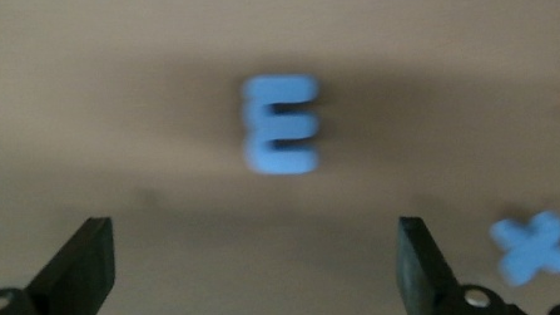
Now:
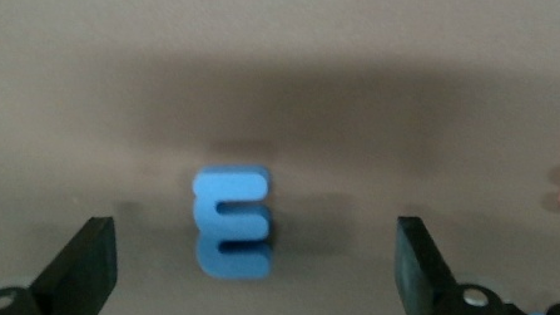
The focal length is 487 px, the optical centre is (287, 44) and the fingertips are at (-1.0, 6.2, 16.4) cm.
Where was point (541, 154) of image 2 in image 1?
[550, 74]
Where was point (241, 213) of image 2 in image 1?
[291, 115]
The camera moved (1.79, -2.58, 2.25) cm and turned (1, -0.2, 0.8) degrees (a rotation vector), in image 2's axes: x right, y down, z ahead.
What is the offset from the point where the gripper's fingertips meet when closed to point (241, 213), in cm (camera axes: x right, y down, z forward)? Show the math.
In image 1: (291, 115)
Lens distortion: small
Corrected for the turn = (291, 115) rotated by (-1, 0.2, -0.8) degrees = (294, 124)
Parallax in y = 124 − 213 = -89 px
Pixels from centre = 124 − 44 = 80 px
Depth = (focal length × move down − pixels from centre × move ahead) ÷ parallax = (487 × (-2.58) − 80 × 2.25) ÷ (-89) = (-1256.46 − 180) ÷ (-89) = -1436.46 ÷ (-89) = 16.1 cm
Right of the camera = (x − centre x) × depth ÷ focal length = (241 − 287) × 16.1 ÷ 487 = -1.5 cm
Down from the camera = (y − centre y) × depth ÷ focal length = (213 − 44) × 16.1 ÷ 487 = 5.6 cm
From the fingertips = (right, down, depth) − fingertips = (-1.5, 5.6, 16.1) − (-1.0, 6.2, 16.4) = (-0.5, -0.6, -0.3) cm
Would closing now pinch that exact spot? yes
